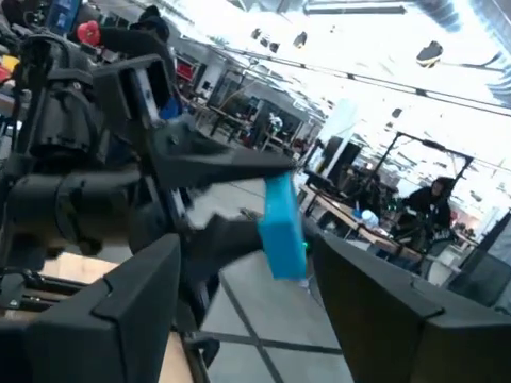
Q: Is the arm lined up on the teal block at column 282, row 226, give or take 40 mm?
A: Yes
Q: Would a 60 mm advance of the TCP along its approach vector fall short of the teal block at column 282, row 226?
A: No
